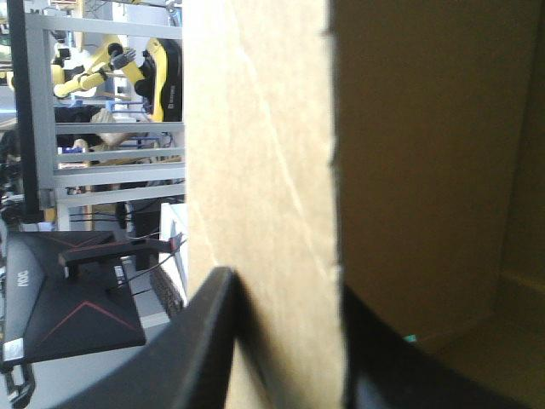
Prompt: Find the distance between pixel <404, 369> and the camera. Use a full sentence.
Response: From the viewpoint of this photo, pixel <404, 369> is 6.8 centimetres away.

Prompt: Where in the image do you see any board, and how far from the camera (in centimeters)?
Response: <256, 170>, 9.2 centimetres

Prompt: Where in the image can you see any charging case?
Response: I don't see the charging case anywhere in the frame.

